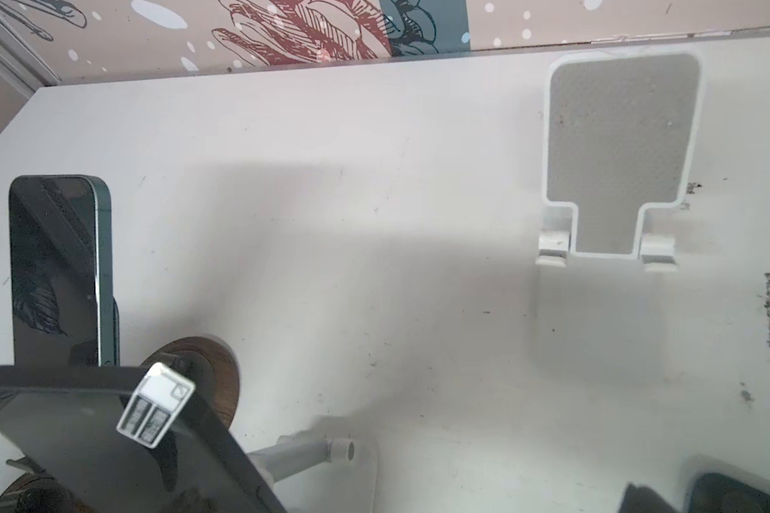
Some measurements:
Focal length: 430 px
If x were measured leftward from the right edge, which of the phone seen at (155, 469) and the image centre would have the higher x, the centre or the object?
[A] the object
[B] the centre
[A]
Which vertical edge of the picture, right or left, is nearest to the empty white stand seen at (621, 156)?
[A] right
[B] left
[A]
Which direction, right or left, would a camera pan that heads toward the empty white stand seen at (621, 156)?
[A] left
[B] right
[B]
